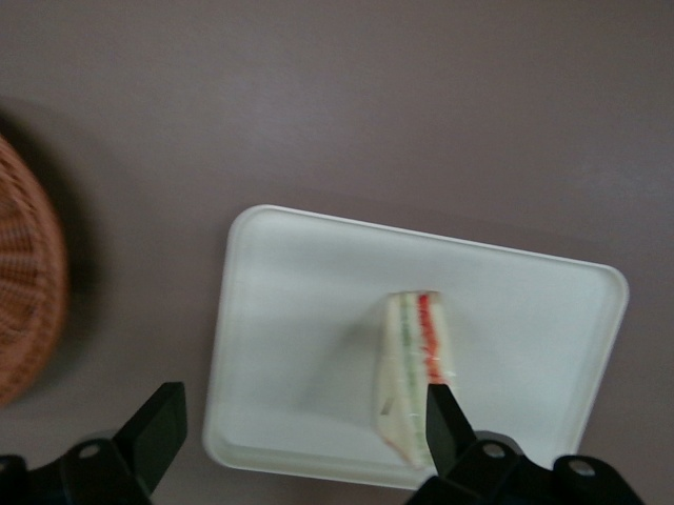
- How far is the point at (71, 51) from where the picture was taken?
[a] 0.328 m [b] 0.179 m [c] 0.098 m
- a
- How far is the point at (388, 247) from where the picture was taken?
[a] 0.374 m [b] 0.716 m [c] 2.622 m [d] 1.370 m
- a
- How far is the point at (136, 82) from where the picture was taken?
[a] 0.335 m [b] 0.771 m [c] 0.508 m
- a
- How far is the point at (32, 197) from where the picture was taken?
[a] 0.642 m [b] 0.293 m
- b
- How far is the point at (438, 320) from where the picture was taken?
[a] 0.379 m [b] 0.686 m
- a
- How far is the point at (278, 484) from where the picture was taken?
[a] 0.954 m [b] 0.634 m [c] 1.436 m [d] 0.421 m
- d
